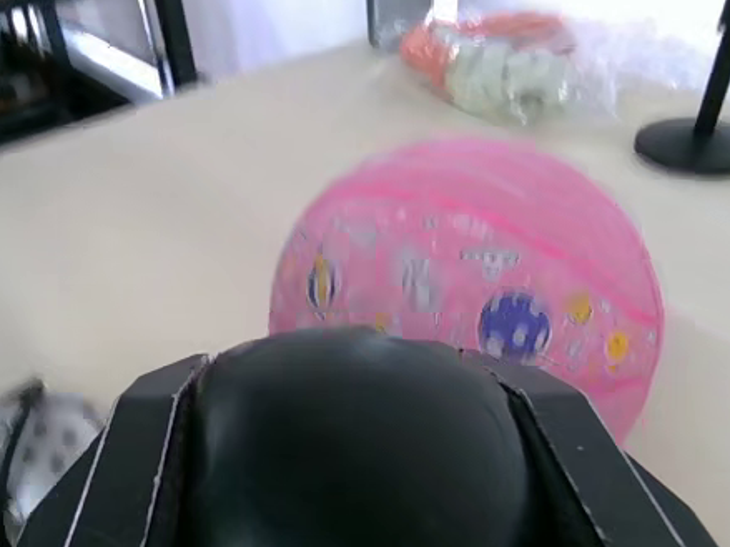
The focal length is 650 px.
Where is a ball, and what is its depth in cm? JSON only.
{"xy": [474, 243], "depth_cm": 23.8}
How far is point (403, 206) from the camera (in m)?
0.255
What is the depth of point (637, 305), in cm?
24.8
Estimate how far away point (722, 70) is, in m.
0.524
